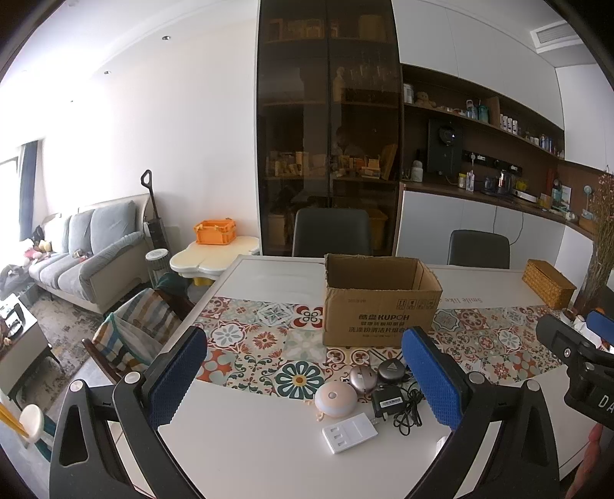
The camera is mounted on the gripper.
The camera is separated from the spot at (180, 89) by 55.5in.
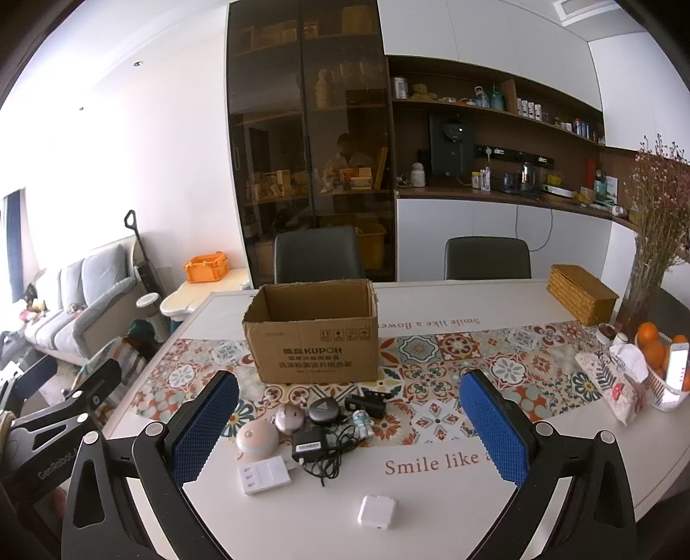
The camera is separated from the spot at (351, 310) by 22.8in.
